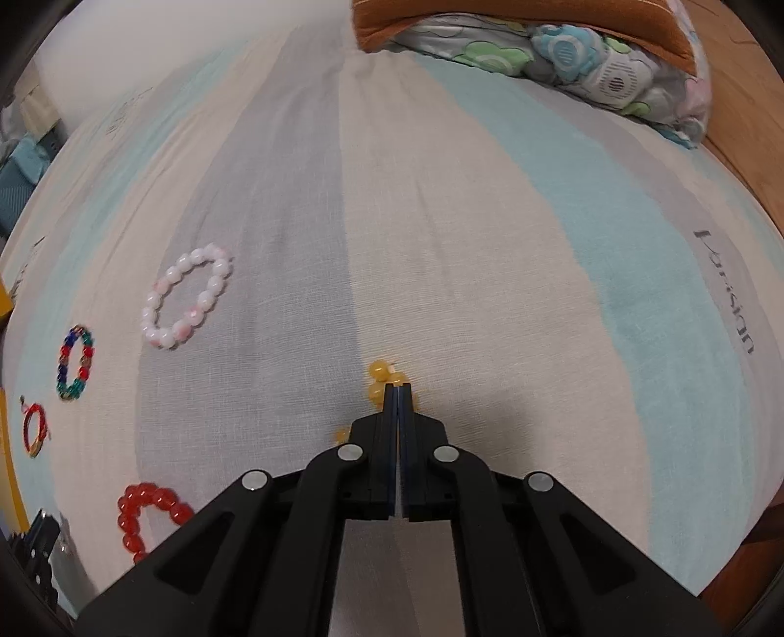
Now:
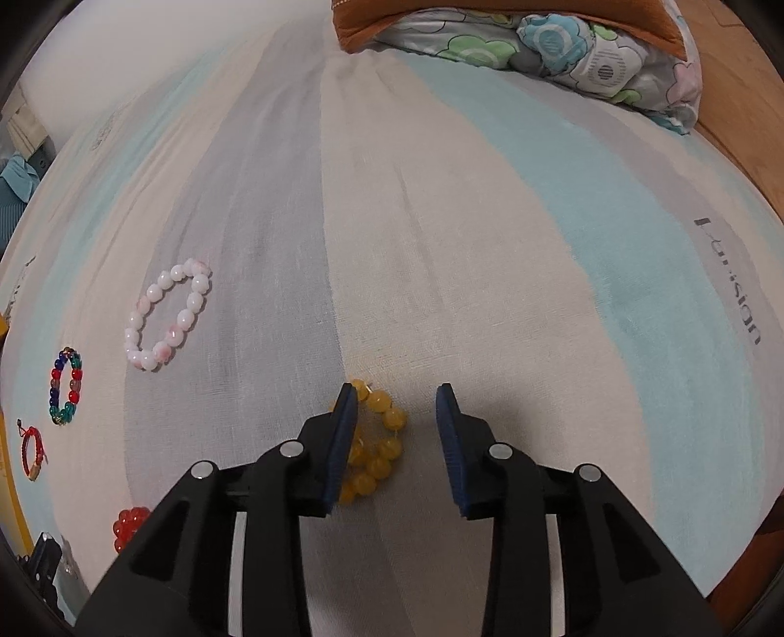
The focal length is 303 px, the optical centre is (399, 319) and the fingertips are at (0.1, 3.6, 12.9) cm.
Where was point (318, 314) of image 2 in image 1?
[338, 305]
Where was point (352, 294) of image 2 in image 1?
[373, 287]
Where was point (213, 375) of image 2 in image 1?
[233, 355]
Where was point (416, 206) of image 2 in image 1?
[432, 207]
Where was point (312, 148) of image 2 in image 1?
[332, 147]
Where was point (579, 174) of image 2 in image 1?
[587, 183]
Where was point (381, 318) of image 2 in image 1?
[399, 310]
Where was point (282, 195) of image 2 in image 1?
[303, 190]
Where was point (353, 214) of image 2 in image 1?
[372, 212]
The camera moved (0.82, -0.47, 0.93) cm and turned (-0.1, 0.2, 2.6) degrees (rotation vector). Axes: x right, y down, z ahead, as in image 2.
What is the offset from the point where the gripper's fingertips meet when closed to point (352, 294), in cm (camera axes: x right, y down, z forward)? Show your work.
In image 1: (373, 287)
Lens distortion: small
Corrected for the turn = (373, 287) rotated by (0.1, -0.2, -2.6) degrees = (370, 288)
Parallax in x = 370 − 352 = 18 px
Pixels from centre = 370 − 399 = -29 px
Depth = (focal length × move right − pixels from centre × move ahead) / parallax = (303 × 0.82 − (-29) × 0.93) / 18 = (248.46 − (-26.97)) / 18 = 275.43 / 18 = 15.3 cm
Right of the camera = (x − centre x) × depth / focal length = (352 − 399) × 15.3 / 303 = -2.4 cm
Down from the camera = (y − centre y) × depth / focal length = (294 − 319) × 15.3 / 303 = -1.3 cm
From the fingertips = (right, down, depth) − fingertips = (-2.4, -1.3, 15.3) − (0.1, 3.6, 12.9) = (-2.5, -4.9, 2.4) cm
Would closing now pinch that exact spot? no
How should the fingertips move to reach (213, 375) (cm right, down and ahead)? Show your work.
In image 1: (233, 355)
Lens distortion: too large to triangulate
Depth ≈ 13.5 cm
Right of the camera ≈ -9.7 cm
Down from the camera ≈ 2.9 cm
From the fingertips = (right, down, depth) − fingertips = (-9.7, 2.9, 13.5) − (0.1, 3.6, 12.9) = (-9.8, -0.7, 0.6) cm
Would closing now pinch that exact spot? no
